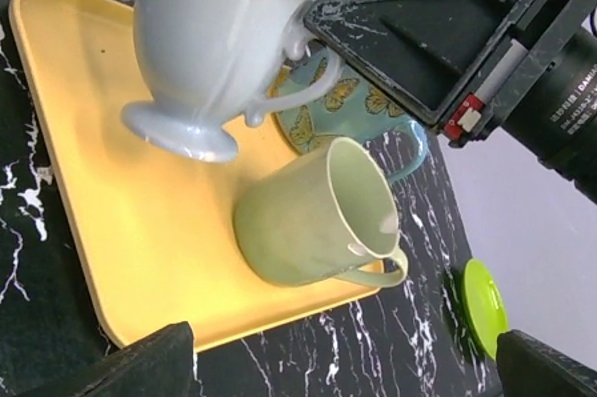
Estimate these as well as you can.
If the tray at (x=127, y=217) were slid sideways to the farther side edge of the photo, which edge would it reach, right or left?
Right
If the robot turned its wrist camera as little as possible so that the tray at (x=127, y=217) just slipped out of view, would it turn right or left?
Right
